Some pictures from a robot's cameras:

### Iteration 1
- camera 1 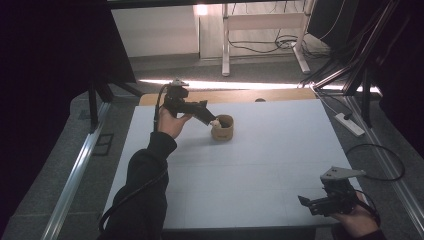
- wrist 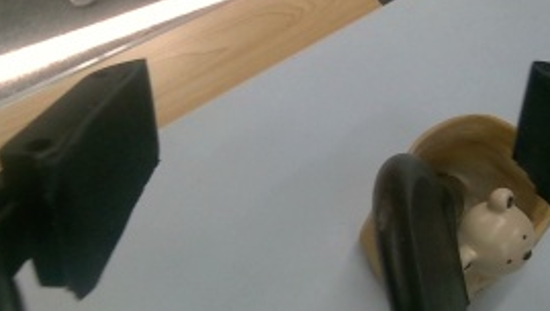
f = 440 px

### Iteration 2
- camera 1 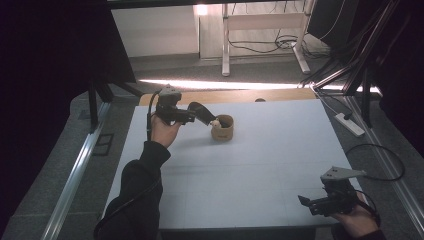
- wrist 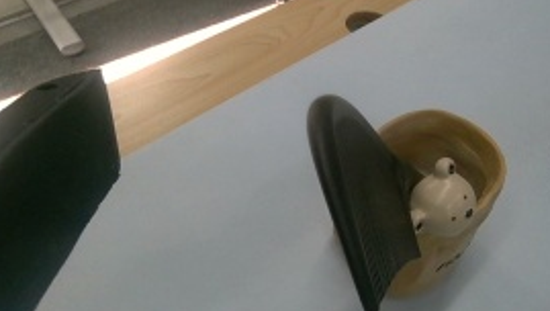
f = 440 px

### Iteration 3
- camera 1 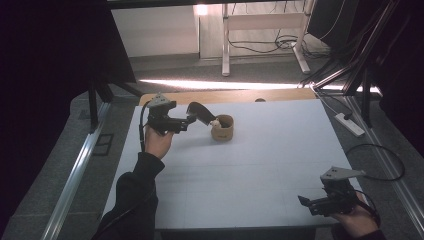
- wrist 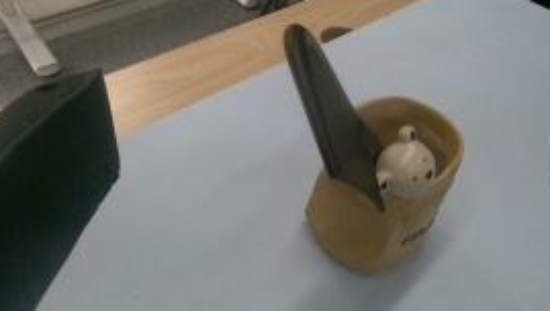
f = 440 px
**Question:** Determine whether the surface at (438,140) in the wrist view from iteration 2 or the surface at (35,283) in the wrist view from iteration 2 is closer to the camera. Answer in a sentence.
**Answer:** The nearer one is the surface at (35,283) in the wrist view from iteration 2.

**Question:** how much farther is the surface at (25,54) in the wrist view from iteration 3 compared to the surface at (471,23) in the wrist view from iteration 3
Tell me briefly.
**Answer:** About 89.7 centimetres.

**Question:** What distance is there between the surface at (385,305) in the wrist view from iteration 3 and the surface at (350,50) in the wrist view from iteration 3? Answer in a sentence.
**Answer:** It comes to 26.0 centimetres.

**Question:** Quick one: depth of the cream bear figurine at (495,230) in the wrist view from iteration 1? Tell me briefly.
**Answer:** Depth: 15.7 centimetres.

